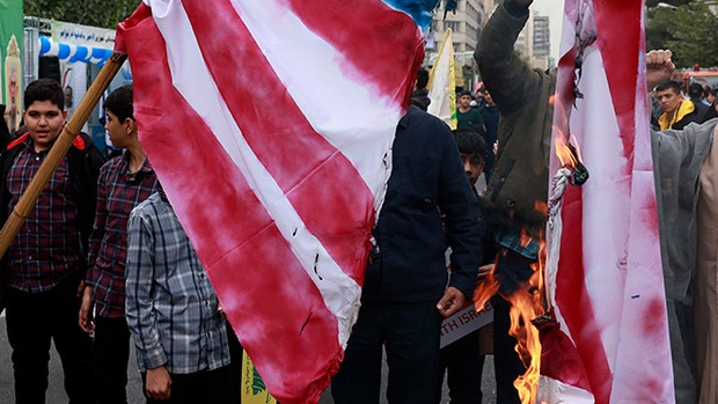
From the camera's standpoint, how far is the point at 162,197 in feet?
11.7

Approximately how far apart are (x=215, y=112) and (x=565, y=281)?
3.09 feet

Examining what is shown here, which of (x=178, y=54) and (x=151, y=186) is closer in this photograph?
(x=178, y=54)

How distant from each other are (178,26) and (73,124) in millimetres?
378

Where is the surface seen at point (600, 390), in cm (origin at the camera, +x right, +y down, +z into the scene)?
(55, 44, 214)

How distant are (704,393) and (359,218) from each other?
83.3 inches

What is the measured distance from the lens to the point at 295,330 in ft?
6.95

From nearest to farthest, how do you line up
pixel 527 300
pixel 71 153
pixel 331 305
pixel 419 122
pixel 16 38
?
pixel 331 305 < pixel 527 300 < pixel 419 122 < pixel 71 153 < pixel 16 38

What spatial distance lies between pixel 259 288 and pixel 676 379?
2117 millimetres

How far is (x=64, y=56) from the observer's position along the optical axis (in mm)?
13395

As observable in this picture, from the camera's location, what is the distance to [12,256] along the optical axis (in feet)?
15.2

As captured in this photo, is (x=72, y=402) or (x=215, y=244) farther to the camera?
(x=72, y=402)

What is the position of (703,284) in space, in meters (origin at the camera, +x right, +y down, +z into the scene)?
(1.33, 0.32, 3.65)

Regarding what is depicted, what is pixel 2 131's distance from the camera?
743 cm

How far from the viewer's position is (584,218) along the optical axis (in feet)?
7.04

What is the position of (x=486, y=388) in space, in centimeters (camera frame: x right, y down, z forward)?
(85, 126, 615)

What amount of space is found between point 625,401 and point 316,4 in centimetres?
121

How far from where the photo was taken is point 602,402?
2.14 meters

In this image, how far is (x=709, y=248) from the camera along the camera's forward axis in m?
3.64

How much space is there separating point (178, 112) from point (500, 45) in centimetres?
123

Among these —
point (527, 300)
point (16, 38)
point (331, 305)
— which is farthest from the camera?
point (16, 38)

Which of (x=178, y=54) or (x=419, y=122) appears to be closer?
(x=178, y=54)

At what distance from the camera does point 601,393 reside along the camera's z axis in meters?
2.14
